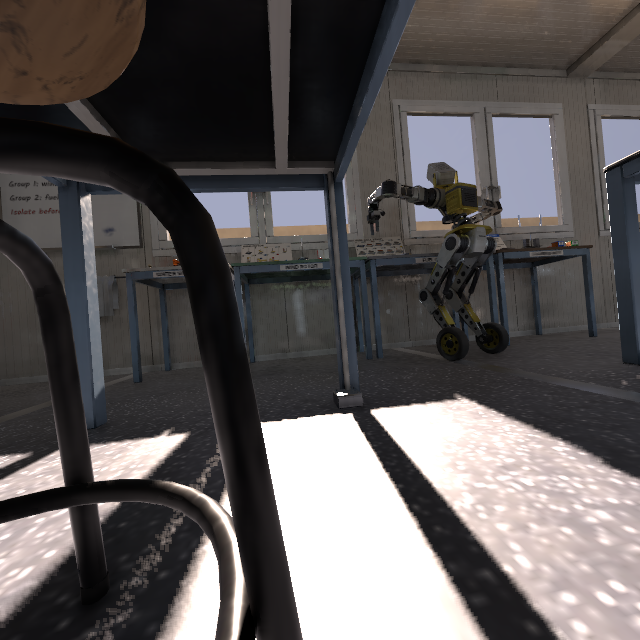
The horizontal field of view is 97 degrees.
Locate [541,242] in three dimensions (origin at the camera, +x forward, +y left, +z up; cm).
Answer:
(288.2, -227.5, 79.6)

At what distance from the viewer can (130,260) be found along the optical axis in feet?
7.79

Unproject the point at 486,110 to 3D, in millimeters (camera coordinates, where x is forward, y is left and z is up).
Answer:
(2797, -1660, 2088)

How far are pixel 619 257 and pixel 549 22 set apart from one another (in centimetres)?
266.1

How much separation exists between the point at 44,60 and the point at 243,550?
15.01 inches

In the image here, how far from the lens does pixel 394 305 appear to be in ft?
8.74

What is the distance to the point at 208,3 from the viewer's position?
19.62 inches

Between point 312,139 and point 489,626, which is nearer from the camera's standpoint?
point 489,626

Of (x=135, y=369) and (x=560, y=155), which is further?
(x=560, y=155)

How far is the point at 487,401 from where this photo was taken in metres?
0.91

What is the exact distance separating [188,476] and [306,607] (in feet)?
1.28

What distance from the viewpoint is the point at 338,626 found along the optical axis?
0.898 feet

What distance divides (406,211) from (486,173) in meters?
0.94

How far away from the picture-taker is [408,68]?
271.2 cm

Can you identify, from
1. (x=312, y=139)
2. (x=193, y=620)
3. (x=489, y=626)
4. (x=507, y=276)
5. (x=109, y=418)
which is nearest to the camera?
(x=489, y=626)

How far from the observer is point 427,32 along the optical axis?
2.43 meters

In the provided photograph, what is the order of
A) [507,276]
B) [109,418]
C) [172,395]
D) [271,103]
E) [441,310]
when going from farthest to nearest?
[507,276], [441,310], [172,395], [109,418], [271,103]

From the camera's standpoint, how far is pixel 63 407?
297 mm

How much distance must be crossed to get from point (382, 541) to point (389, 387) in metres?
0.84

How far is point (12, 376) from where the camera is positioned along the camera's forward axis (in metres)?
2.24

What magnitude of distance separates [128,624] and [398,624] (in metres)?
0.28

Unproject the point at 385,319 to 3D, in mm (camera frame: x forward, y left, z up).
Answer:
(2652, -619, 5)

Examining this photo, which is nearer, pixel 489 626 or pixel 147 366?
pixel 489 626
